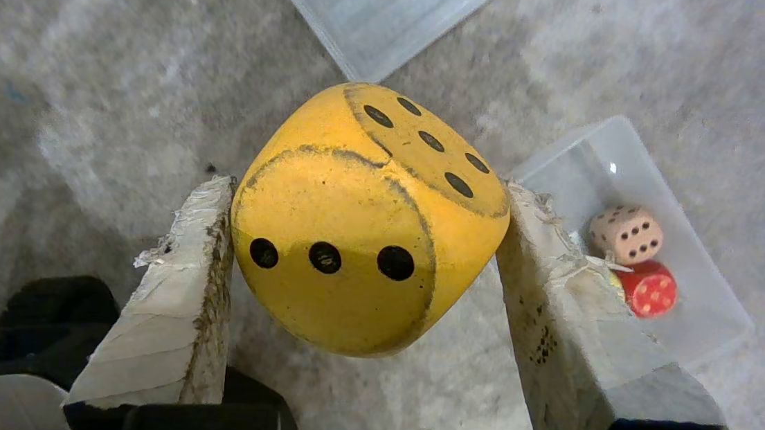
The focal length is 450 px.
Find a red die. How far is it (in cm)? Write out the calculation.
Location: (648, 291)
Opposite edges: (641, 264), (660, 315)
Apparent size = √((660 - 641)² + (315 - 264)²) = 54 px
Physical size ≈ 5.4 cm
Depth = focal length · physical size / apparent size = 450 · 5.4 / 54 = 45.0 cm
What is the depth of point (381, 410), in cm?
54.8
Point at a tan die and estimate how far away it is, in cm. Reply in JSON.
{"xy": [626, 233], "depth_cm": 44.2}
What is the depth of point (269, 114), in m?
0.49
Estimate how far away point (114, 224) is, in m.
0.52
